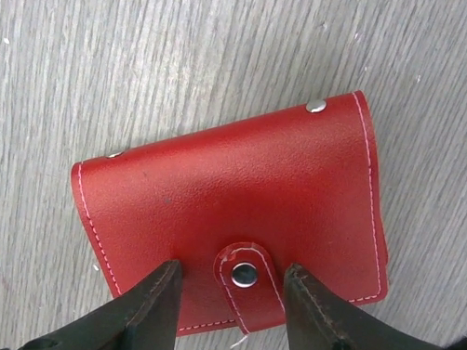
How far are the fingers' ends from the red card holder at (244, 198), in millimetres?

29 mm

